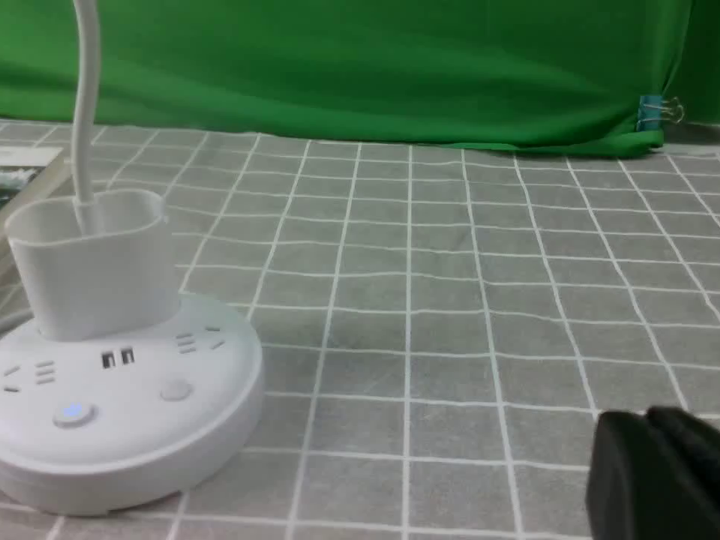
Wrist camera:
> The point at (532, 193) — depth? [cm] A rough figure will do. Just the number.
55
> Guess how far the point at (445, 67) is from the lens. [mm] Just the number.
604
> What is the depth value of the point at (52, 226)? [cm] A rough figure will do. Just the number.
33
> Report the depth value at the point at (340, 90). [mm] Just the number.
625
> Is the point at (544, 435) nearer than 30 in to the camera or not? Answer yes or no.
yes
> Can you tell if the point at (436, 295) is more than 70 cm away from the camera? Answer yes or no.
no
